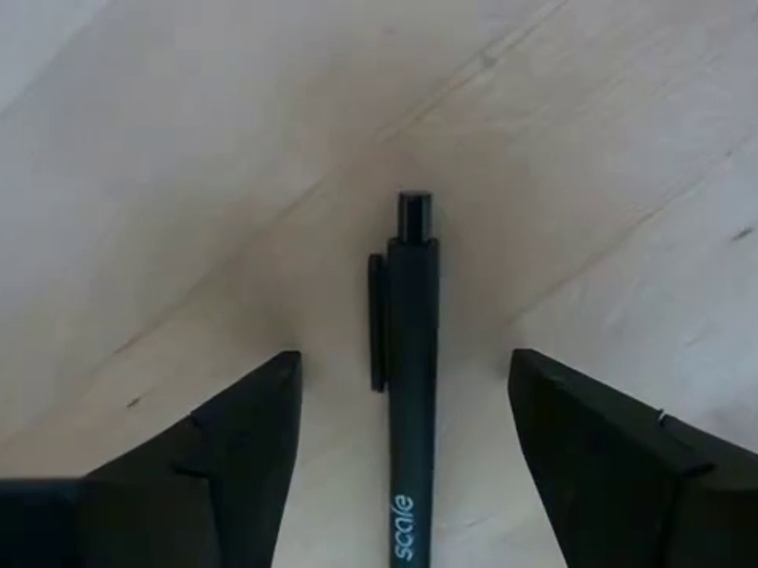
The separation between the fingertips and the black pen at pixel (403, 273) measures 2.4 cm.
